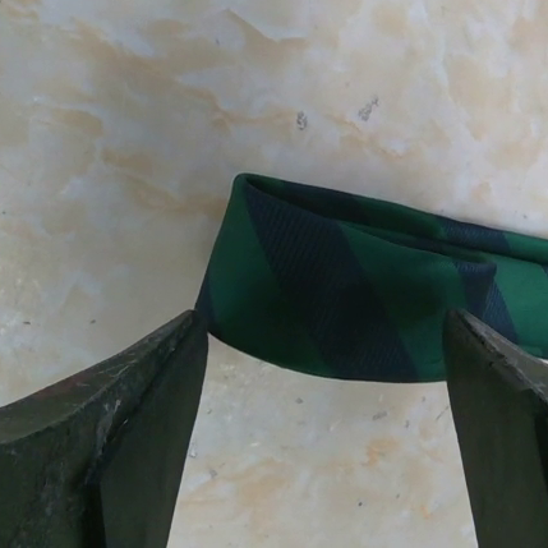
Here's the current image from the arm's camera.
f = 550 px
How far should I advance the hand so its fingertips are level with the doubled fabric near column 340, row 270 in mm? Roughly is fine. Tell me briefly. It's 11 mm.
How far must I translate sideways so my jaws align with the doubled fabric in mm? Roughly is fine. Tell me briefly. Just about 4 mm right.
